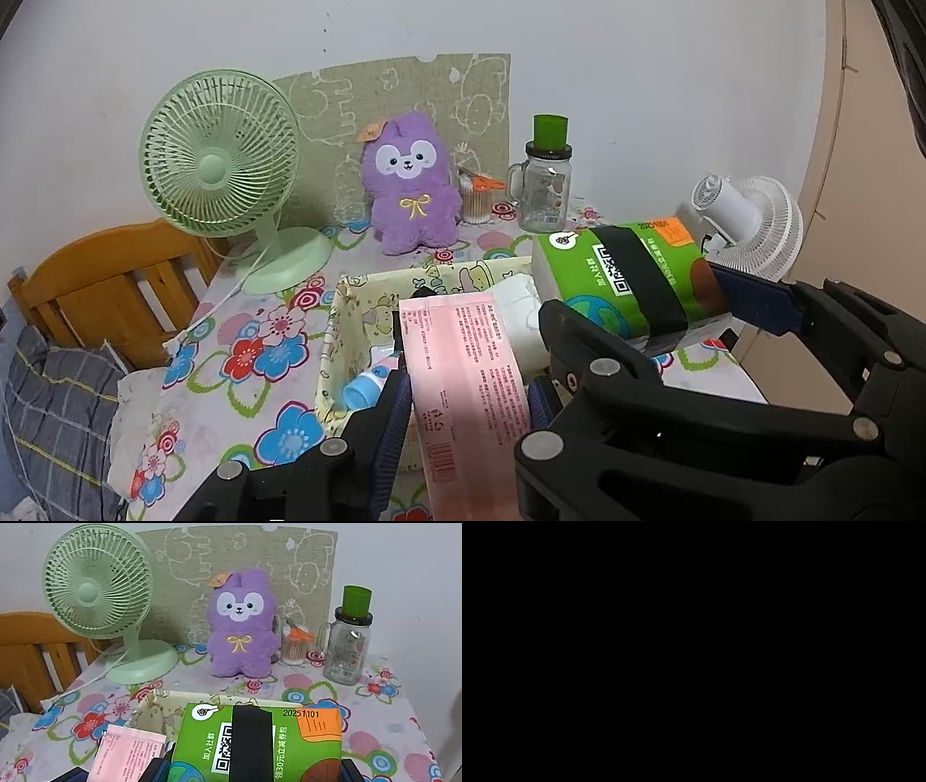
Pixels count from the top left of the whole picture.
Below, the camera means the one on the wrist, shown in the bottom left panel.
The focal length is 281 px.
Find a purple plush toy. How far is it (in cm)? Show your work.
Pixel: (241, 626)
Endpoints: (210, 624), (272, 623)
Size in pixels = √((272 − 210)² + (624 − 623)²) = 62 px
Actual size ≈ 12.0 cm
Depth = focal length × actual size / size in pixels = 281 × 12.0 / 62 = 54.4 cm
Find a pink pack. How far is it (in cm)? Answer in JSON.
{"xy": [123, 756], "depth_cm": 13.8}
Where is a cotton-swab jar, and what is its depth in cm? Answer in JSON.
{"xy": [296, 649], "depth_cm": 57.0}
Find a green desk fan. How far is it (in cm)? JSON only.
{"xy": [100, 599], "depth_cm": 38.5}
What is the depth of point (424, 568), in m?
0.496
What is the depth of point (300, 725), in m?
0.117
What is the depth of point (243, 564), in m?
0.553
